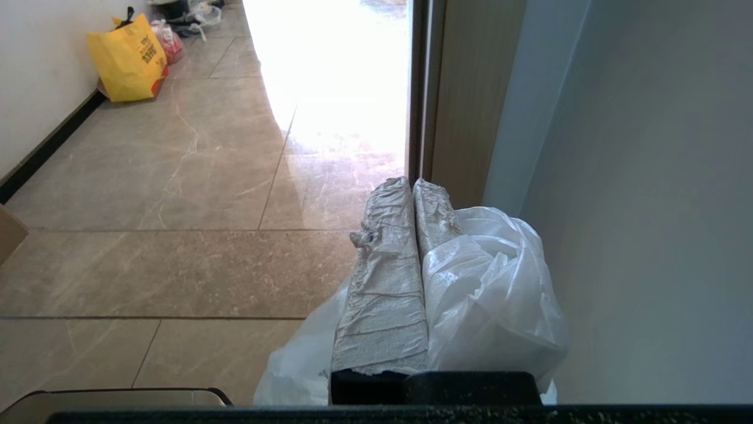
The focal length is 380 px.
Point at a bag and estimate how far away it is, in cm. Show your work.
Pixel: (126, 52)
Edges: (98, 73), (163, 50)
Span in pixels = sqrt((163 - 98)^2 + (73 - 50)^2) = 69 px
True span ≈ 25.7 cm
Depth = focal length * true span / span in pixels = 380 * 25.7 / 69 = 141.5 cm
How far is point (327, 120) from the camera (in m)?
1.343
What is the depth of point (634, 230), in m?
0.307
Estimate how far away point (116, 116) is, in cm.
141.0
